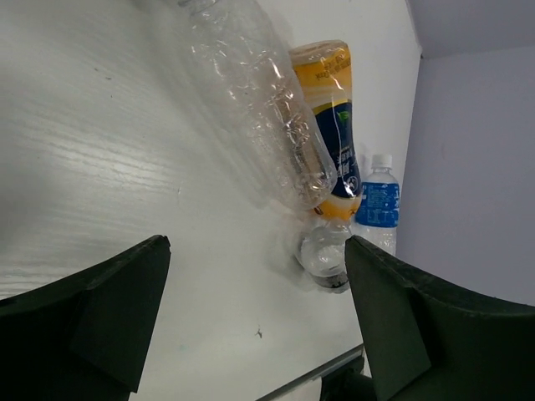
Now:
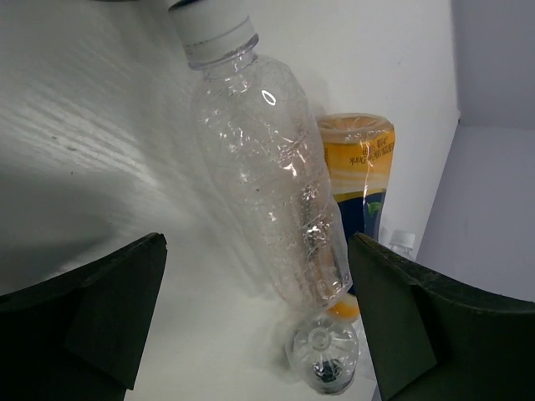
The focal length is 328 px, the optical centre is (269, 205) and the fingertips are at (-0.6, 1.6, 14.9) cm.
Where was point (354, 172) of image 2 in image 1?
[321, 86]
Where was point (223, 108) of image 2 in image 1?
[207, 37]
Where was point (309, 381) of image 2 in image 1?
[318, 279]
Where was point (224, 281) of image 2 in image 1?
[233, 193]
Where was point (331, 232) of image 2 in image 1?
[309, 130]
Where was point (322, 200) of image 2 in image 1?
[296, 101]
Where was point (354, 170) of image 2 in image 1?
[321, 85]
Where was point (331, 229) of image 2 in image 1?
[309, 128]
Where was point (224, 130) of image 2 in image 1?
[210, 54]
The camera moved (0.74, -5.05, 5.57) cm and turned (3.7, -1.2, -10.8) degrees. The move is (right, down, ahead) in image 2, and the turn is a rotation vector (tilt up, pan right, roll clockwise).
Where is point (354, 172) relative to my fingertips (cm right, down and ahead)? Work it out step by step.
In image 1: (321, 86)
Lens distortion: small
With the camera's turn undone = (321, 86) rotated by (-3.7, 1.2, 10.8) degrees = (346, 121)
Parallax in y = 121 - 172 = -51 px
Pixels from centre = 121 - 205 = -84 px
Depth = (focal length × move down - pixels from centre × move ahead) / parallax = (328 × (-5.05) - (-84) × 5.57) / (-51) = (-1656.4 - (-467.88)) / (-51) = -1188.52 / (-51) = 23.3 cm
Right of the camera = (x - centre x) × depth / focal length = (354 - 269) × 23.3 / 328 = 6.0 cm
Down from the camera = (y - centre y) × depth / focal length = (172 - 205) × 23.3 / 328 = -2.3 cm
Offset = (right, down, depth) - fingertips = (6.0, -2.3, 23.3) - (-0.6, 1.6, 14.9) = (6.6, -3.9, 8.4) cm
If I closed now, would that point be between the fingertips? no
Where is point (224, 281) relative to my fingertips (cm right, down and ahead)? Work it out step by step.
In image 1: (233, 193)
Lens distortion: small
With the camera's turn undone = (233, 193) rotated by (-3.7, 1.2, 10.8) degrees = (241, 208)
Parallax in y = 208 - 281 = -73 px
Pixels from centre = 208 - 205 = 3 px
Depth = (focal length × move down - pixels from centre × move ahead) / parallax = (328 × (-5.05) - 3 × 5.57) / (-73) = (-1656.4 - 16.71) / (-73) = -1673.11 / (-73) = 22.9 cm
Right of the camera = (x - centre x) × depth / focal length = (224 - 269) × 22.9 / 328 = -3.1 cm
Down from the camera = (y - centre y) × depth / focal length = (281 - 205) × 22.9 / 328 = 5.3 cm
Offset = (right, down, depth) - fingertips = (-3.1, 5.3, 22.9) - (-0.6, 1.6, 14.9) = (-2.5, 3.7, 8.0) cm
If I closed now, would that point be between the fingertips? no
